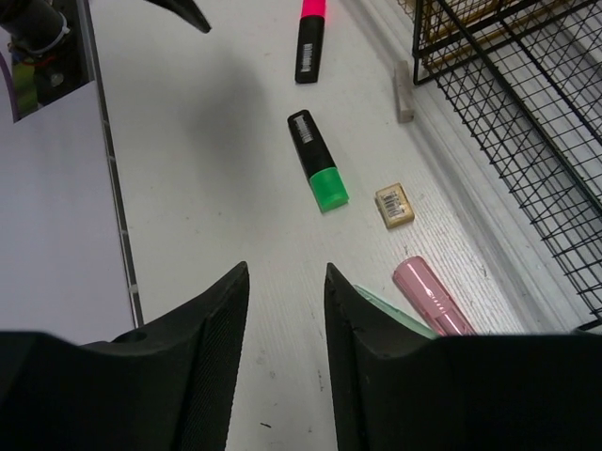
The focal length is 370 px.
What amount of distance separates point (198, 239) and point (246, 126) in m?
0.127

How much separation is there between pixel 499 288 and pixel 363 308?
0.742 ft

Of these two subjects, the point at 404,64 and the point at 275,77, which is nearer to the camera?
the point at 404,64

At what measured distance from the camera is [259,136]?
0.374 m

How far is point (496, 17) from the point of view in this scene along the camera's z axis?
0.302m

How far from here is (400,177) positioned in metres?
0.324

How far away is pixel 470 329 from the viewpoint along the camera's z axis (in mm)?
266

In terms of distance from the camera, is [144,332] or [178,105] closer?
[144,332]

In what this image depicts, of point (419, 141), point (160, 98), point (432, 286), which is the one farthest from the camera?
point (160, 98)

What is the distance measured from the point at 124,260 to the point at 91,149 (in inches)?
5.97

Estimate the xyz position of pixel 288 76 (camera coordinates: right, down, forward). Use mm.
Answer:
(-14, -163, 387)

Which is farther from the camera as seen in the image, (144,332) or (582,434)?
(144,332)

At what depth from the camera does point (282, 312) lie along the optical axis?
1.034ft

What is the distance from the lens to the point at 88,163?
0.420 meters

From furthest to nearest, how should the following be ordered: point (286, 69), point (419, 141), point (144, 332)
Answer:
point (286, 69), point (419, 141), point (144, 332)

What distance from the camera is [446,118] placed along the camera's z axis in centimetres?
32.9

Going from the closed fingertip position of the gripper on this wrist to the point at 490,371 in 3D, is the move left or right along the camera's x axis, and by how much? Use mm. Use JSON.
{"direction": "right", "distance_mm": 23}

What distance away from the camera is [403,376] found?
0.148ft

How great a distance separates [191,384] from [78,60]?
54.4 centimetres

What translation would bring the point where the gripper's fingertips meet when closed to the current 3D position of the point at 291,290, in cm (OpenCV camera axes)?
(-0.2, 3.5, 16.9)

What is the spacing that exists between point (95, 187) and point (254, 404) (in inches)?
11.43

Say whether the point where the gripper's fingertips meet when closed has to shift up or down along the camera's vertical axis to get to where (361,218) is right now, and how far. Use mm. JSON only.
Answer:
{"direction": "up", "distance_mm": 28}

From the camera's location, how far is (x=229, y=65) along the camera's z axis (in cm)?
41.3

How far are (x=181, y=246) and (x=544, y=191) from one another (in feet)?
1.055

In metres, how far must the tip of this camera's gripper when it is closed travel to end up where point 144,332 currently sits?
0.075

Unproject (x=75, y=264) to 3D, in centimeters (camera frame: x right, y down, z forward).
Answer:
(-23.6, 3.5, 38.3)

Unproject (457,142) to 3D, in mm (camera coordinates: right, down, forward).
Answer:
(137, -78, 320)
